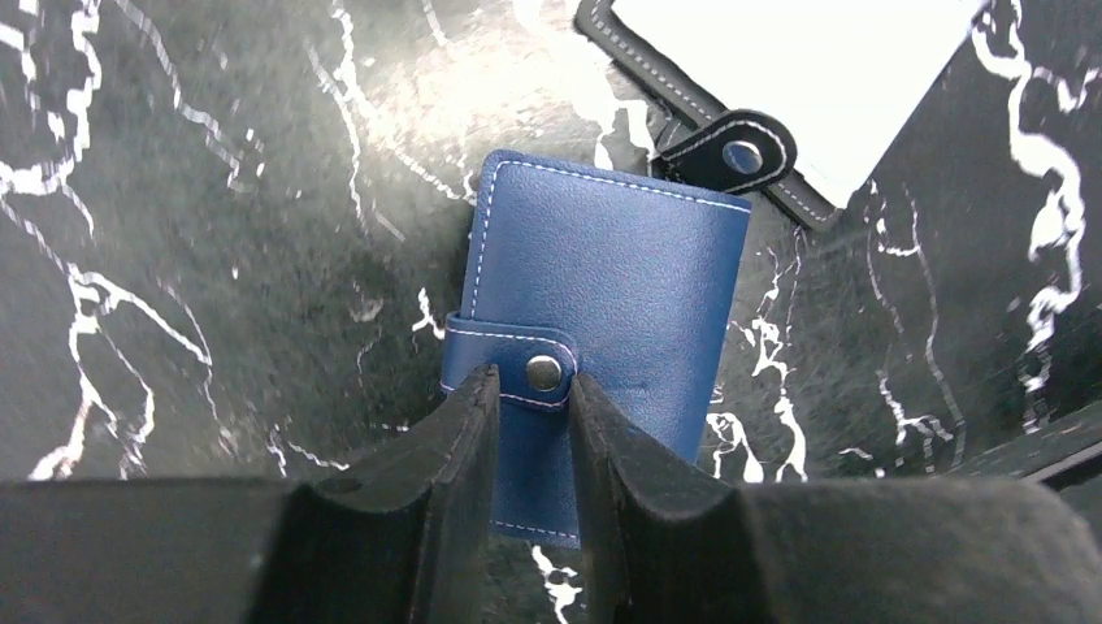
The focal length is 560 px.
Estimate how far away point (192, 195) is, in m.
0.15
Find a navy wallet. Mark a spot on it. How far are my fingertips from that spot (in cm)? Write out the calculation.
Where the fingertips would meet: at (531, 384), depth ~ 14.9 cm
Navy wallet: at (606, 247), depth ~ 14.2 cm
Forward = object depth - fingertip depth = 14.2 - 14.9 = -0.7 cm
Right of the fingertips ~ 1.9 cm
Down from the fingertips ~ -3.5 cm
Straight-line distance = sqrt(forward**2 + right**2 + down**2) = sqrt((-0.7)**2 + 1.9**2 + (-3.5)**2) = 4.0 cm
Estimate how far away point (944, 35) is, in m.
0.17
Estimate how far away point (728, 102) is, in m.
0.16
